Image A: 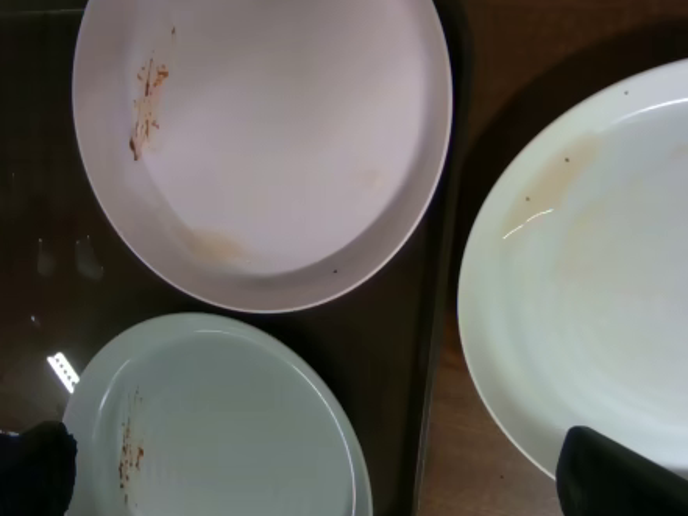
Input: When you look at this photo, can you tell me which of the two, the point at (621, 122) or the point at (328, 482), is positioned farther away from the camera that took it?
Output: The point at (328, 482).
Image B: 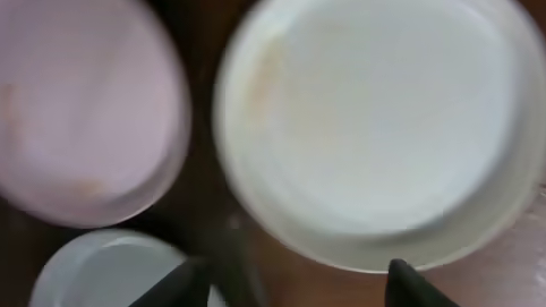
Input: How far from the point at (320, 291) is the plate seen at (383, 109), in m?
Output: 0.138 m.
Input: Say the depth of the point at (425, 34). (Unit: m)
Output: 0.198 m.
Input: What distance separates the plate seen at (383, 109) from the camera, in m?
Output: 0.217 m.
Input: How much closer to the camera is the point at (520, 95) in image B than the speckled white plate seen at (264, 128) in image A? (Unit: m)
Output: 0.064 m.
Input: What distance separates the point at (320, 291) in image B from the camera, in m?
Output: 0.264 m.
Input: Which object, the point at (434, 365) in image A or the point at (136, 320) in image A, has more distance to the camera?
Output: The point at (136, 320) in image A.
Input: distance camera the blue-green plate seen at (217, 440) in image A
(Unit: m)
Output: 0.289 m.
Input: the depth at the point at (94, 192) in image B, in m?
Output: 0.295 m.
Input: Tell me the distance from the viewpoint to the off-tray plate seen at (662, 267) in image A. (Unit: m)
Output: 0.215 m.
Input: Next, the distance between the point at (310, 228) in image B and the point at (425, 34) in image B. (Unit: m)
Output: 0.138 m.
